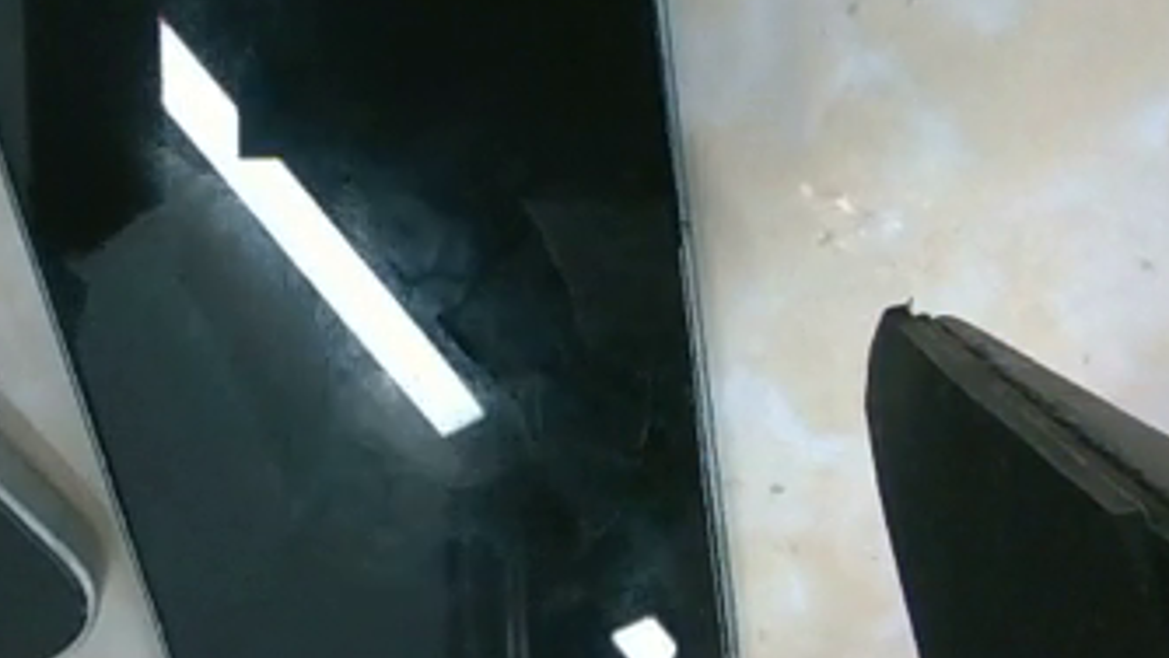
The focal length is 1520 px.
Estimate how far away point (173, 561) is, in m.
0.186
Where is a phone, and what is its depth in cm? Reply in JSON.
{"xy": [316, 57], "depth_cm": 15.7}
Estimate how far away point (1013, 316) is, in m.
0.180
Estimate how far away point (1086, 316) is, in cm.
18.0
